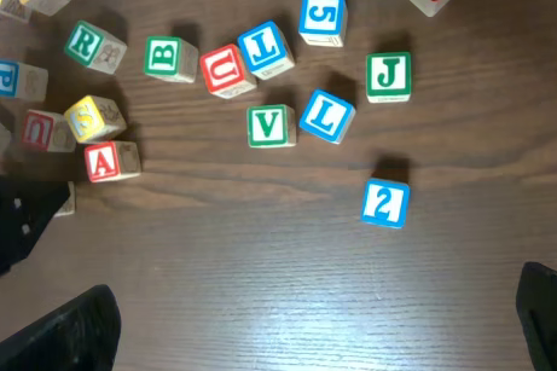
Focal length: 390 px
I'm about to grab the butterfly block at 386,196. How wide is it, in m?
0.031 m
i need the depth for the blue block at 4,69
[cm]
33.8 cm
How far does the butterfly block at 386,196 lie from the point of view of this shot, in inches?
10.7 in
